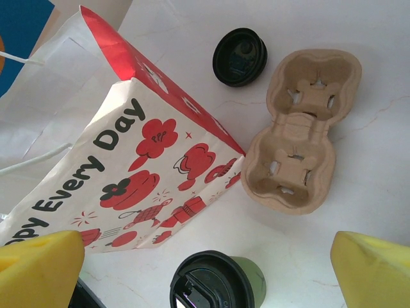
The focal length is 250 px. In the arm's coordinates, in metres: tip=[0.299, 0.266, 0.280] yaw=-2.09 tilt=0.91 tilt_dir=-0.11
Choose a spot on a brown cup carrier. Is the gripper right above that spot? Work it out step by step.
Brown cup carrier: at (301, 132)
Going straight down, the gripper lands at: (303, 243)
Error right in the picture ≈ 0.019 m
Error up in the picture ≈ 0.130 m
Picture right, in the arm's axes = (cos(yaw), sin(yaw)) = (cos(-2.09), sin(-2.09)) = (-0.496, -0.868)
Picture up, in the arm's axes = (-sin(yaw), cos(yaw)) = (0.868, -0.496)
Move = error right × picture right + error up × picture up = 0.019 × (-0.496, -0.868) + 0.130 × (0.868, -0.496) = (0.103, -0.081) m
Target = tip + move = (0.299, 0.266) + (0.103, -0.081) = (0.402, 0.185) m
Distance to move = √(0.103² + (-0.081)²) = 0.131 m
Lined up (within 0.02 m)? 0.131 ≥ 0.02, so no
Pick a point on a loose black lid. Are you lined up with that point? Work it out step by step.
Loose black lid: at (239, 56)
Going straight down, the gripper lands at: (303, 243)
Error right in the picture ≈ -0.063 m
Error up in the picture ≈ 0.293 m
Picture right, in the arm's axes = (cos(yaw), sin(yaw)) = (cos(-2.09), sin(-2.09)) = (-0.496, -0.868)
Picture up, in the arm's axes = (-sin(yaw), cos(yaw)) = (0.868, -0.496)
Move = error right × picture right + error up × picture up = -0.063 × (-0.496, -0.868) + 0.293 × (0.868, -0.496) = (0.286, -0.091) m
Target = tip + move = (0.299, 0.266) + (0.286, -0.091) = (0.585, 0.175) m
Distance to move = √(0.286² + (-0.091)²) = 0.300 m
Lined up (within 0.02 m)? 0.300 ≥ 0.02, so no
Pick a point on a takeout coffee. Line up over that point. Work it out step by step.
Takeout coffee: at (218, 284)
Going straight down, the gripper lands at: (303, 243)
Error right in the picture ≈ -0.063 m
Error up in the picture ≈ -0.036 m
Picture right, in the arm's axes = (cos(yaw), sin(yaw)) = (cos(-2.09), sin(-2.09)) = (-0.496, -0.868)
Picture up, in the arm's axes = (-sin(yaw), cos(yaw)) = (0.868, -0.496)
Move = error right × picture right + error up × picture up = -0.063 × (-0.496, -0.868) + (-0.036) × (0.868, -0.496) = (0.000, 0.073) m
Target = tip + move = (0.299, 0.266) + (0.000, 0.073) = (0.299, 0.339) m
Distance to move = √(0.000² + 0.073²) = 0.073 m
Already lined up (within 0.02 m)? 0.073 ≥ 0.02, so no
